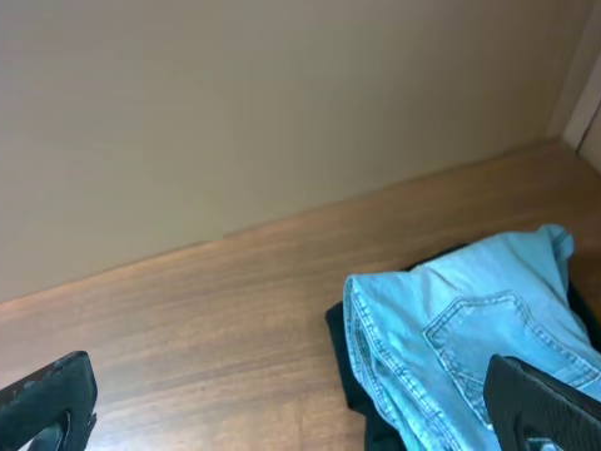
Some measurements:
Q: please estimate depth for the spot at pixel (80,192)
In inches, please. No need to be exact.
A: I'd say 22 in.
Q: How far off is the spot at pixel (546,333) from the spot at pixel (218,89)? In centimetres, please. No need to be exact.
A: That's roughly 43 cm.
